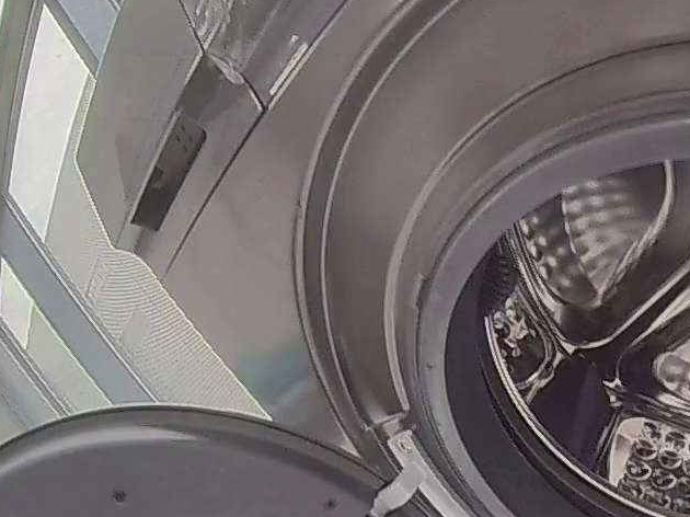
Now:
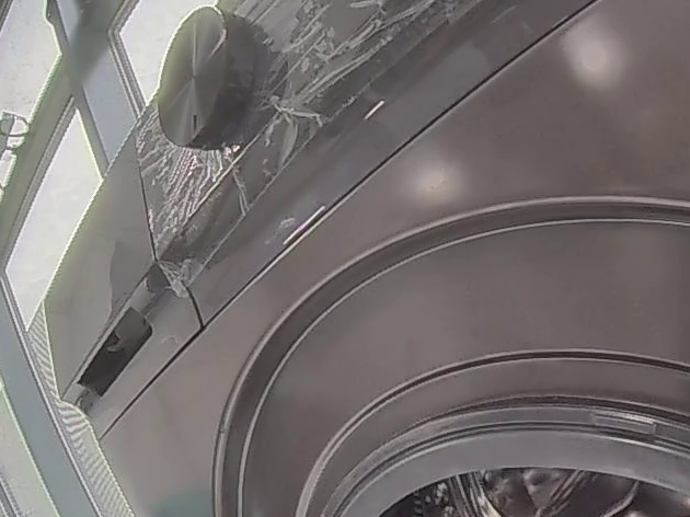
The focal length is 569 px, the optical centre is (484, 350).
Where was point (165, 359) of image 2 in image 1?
[226, 160]
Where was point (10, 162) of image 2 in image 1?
out of view
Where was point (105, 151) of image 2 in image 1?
[84, 37]
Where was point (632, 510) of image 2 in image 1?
out of view
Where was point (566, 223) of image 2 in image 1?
out of view
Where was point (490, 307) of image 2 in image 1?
[578, 8]
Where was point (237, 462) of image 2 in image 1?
[316, 249]
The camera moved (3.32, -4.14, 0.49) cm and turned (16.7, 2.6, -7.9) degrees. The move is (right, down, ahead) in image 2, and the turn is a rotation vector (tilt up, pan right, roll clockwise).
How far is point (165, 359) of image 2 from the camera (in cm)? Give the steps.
Match in image 1: (226, 160)
Lens distortion: too large to triangulate
Estimated depth ~ 28.7 cm
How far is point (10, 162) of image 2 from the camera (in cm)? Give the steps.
Match in image 1: out of view, so can't triangulate
Estimated depth ~ 181.1 cm
